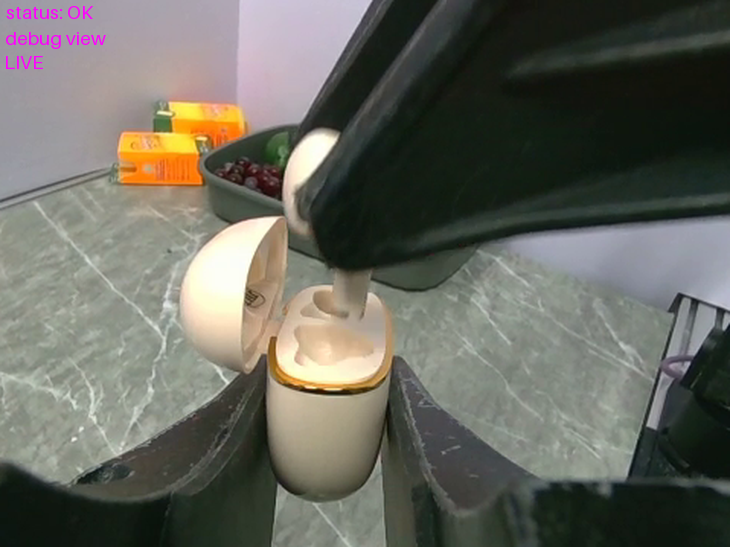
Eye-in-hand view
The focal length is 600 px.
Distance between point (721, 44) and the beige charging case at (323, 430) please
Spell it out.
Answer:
Eight centimetres.
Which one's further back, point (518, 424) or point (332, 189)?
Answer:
Point (518, 424).
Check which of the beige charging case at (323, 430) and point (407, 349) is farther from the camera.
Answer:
Point (407, 349).
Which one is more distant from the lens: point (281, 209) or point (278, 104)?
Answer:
Point (278, 104).
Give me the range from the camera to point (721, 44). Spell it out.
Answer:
Seven centimetres.
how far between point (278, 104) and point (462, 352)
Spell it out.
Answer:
Fifty-five centimetres.
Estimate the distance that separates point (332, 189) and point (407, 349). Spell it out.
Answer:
Fifty centimetres.
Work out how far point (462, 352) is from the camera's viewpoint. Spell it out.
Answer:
Fifty-eight centimetres.
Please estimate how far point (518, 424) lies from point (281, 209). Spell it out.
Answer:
Thirty-three centimetres.
